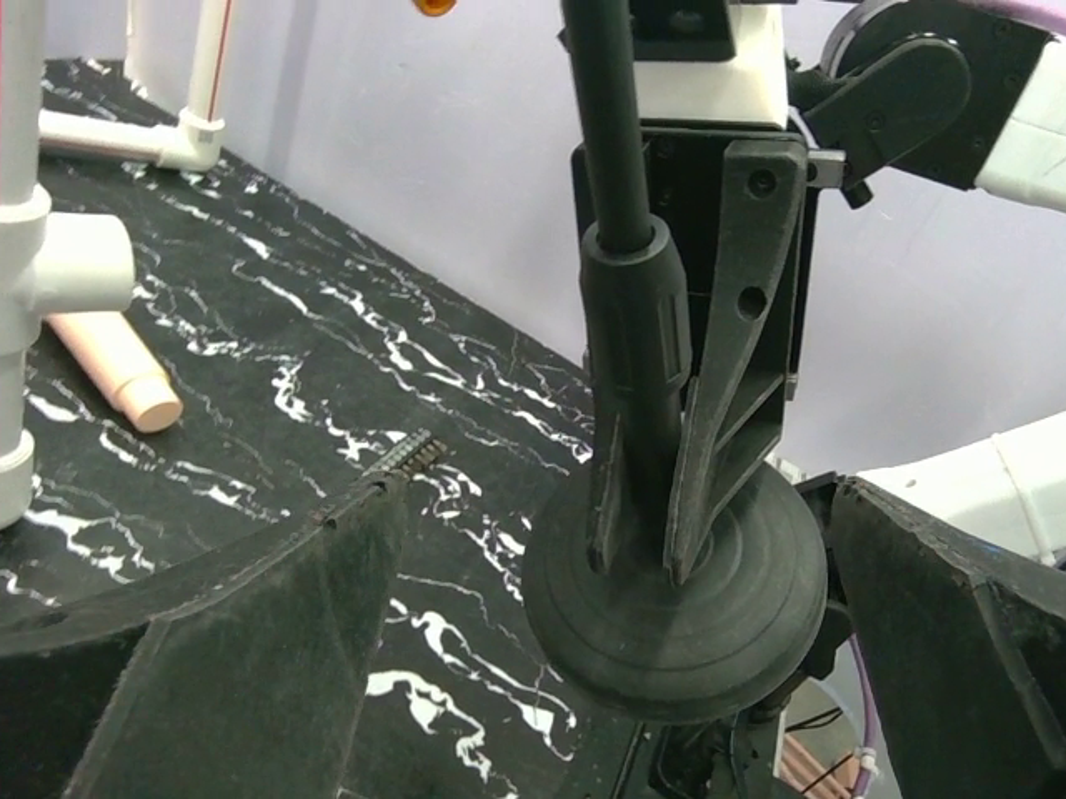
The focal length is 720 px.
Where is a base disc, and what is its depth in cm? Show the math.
Location: (678, 653)
Edges: (523, 598), (825, 593)
Size in pixels = √((825 − 523)² + (598 − 593)²) = 302 px
True size ≈ 10.0 cm
Depth = focal length × true size / size in pixels = 720 × 10.0 / 302 = 23.8 cm
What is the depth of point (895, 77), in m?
0.245
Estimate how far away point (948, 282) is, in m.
0.596
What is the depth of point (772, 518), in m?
0.248
